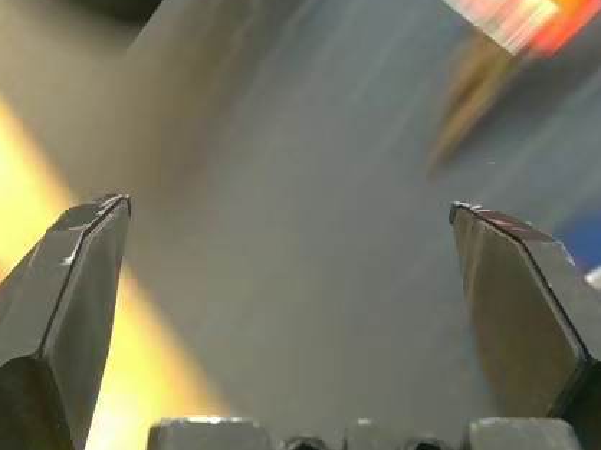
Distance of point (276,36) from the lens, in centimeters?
28.7 cm

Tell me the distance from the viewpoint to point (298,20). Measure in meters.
0.278 m

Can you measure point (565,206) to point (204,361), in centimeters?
23.1 cm

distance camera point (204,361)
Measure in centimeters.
36.6 cm

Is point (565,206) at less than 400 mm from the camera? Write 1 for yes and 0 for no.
1

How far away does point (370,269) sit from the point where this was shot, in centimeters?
28.5 cm

